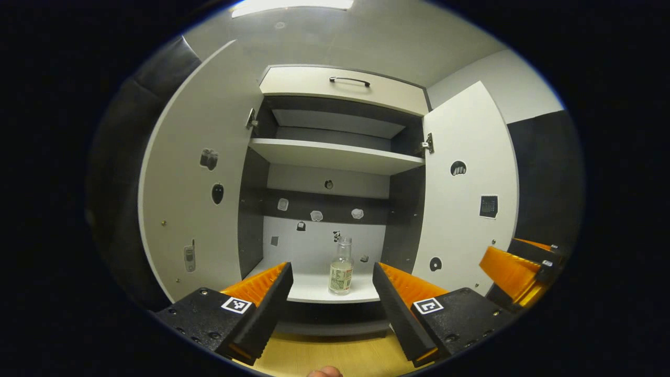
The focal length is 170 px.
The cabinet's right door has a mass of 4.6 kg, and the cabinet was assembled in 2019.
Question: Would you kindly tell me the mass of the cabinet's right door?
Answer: 4.6 kg

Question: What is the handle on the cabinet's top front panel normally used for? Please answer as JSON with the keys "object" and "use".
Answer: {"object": "handle", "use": "pulling the panel open or pushing it closed"}

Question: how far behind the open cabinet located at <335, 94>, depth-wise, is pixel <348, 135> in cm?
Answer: 26

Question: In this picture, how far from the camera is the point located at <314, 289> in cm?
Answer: 40

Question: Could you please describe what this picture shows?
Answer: A wide-angle view shows a gripper with orange fingers facing an open white and dark grey cabinet, with stickers on its surfaces and a clear glass container standing on a shelf inside.

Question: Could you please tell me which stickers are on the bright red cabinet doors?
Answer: The doors are white, not red; their stickers are mostly dark.

